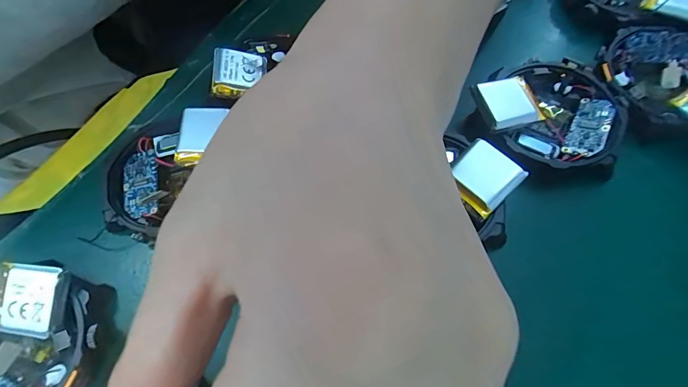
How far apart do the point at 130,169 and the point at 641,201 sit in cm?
24.8

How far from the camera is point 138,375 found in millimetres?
74

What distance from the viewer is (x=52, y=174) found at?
0.152 m

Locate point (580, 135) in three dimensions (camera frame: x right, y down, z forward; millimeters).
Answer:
(90, -22, 143)

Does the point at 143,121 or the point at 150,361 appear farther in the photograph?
the point at 143,121

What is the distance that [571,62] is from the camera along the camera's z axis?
5.73 inches

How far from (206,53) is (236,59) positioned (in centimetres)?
3.1

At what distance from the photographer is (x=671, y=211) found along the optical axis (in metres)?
0.187

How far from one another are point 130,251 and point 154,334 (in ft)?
0.255

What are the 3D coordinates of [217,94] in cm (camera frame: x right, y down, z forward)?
(-5.0, -3.9, 15.0)

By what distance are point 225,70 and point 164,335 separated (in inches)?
4.40

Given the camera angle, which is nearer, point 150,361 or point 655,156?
point 150,361

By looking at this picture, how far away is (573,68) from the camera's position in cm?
14.7

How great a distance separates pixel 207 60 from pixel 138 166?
62 millimetres

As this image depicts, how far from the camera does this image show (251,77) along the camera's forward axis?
0.156 meters

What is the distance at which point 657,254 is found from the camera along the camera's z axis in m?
0.239

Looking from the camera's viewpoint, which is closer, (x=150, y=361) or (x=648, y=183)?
(x=150, y=361)

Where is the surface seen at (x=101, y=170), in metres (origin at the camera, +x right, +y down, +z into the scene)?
(-0.098, -0.009, 0.152)

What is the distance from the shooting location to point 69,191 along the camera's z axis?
15.0 cm

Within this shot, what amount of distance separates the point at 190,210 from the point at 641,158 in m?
0.181

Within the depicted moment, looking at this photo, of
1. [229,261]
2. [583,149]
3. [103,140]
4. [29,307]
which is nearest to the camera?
[229,261]

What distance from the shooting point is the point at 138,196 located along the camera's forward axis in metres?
0.139

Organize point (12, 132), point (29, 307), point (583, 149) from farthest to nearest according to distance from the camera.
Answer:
point (12, 132)
point (583, 149)
point (29, 307)
